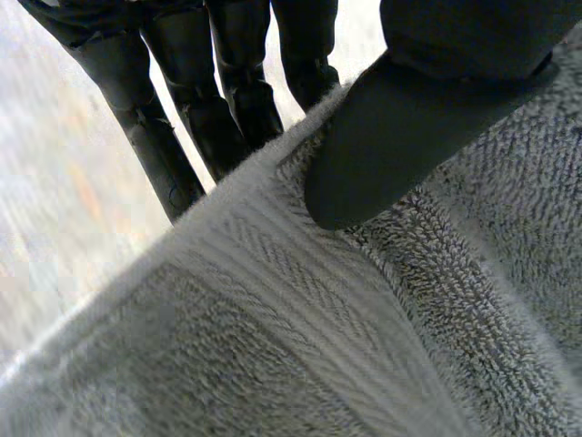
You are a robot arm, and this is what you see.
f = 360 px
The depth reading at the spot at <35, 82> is 594 mm.
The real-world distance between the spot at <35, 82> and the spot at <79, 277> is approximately 337 mm.
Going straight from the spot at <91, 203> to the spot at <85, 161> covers 72 mm.
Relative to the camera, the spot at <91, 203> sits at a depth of 581 mm.
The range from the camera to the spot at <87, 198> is 582 mm.
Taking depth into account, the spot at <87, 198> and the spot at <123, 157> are 88 mm apart.
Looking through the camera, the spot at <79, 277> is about 561 mm away.
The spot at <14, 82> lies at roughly 588 mm from the camera.
